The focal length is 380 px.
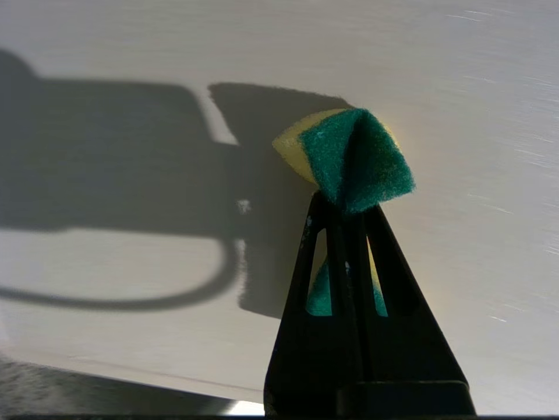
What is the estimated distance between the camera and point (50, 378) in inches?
11.58

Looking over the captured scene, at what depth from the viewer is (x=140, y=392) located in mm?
270

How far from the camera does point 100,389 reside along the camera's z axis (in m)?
0.279

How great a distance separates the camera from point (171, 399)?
263mm

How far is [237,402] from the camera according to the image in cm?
24.8
